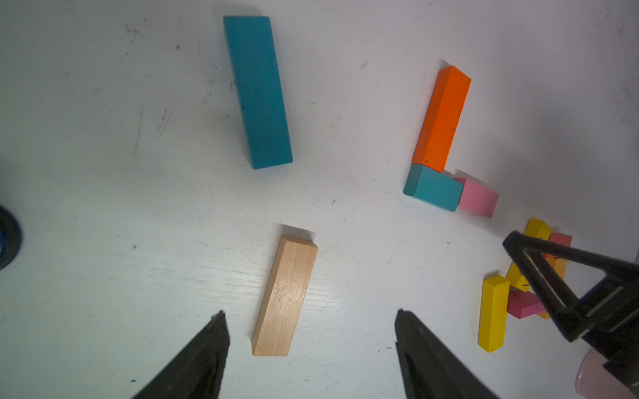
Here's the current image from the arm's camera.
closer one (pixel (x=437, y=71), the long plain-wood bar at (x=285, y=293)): the long plain-wood bar at (x=285, y=293)
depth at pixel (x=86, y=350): 14.5 cm
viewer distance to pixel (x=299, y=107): 17.2 cm
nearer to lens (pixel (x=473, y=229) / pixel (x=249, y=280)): pixel (x=249, y=280)
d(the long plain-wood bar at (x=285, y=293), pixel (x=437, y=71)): 23.3 cm
